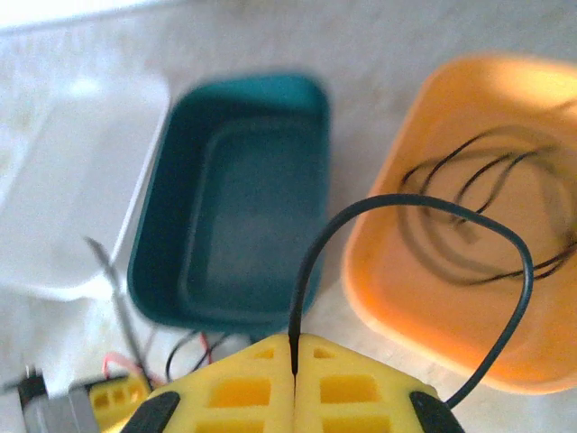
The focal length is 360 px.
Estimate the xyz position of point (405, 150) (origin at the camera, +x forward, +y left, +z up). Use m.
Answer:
(0.309, -0.102, 0.061)

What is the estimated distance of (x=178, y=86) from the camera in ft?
1.514

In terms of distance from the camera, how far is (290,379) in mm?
68

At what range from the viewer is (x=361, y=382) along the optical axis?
70mm

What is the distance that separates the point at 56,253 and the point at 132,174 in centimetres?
12.3

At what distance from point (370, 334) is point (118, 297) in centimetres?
25.5

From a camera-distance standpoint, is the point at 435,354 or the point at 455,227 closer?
the point at 435,354

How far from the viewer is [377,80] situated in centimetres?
39.1

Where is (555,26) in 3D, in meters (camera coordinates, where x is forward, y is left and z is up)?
(0.364, -0.276, 0.200)

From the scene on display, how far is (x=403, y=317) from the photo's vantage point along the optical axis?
29.2 cm

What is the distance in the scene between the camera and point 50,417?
0.159 meters

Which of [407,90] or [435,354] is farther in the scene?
[407,90]

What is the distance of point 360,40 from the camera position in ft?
1.373

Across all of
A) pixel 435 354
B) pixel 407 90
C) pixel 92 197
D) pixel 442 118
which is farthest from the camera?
pixel 92 197

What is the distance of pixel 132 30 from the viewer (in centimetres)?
53.1

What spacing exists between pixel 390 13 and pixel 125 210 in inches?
15.36

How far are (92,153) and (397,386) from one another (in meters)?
0.476

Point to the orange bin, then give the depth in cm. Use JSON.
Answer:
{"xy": [406, 302], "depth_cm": 29.6}
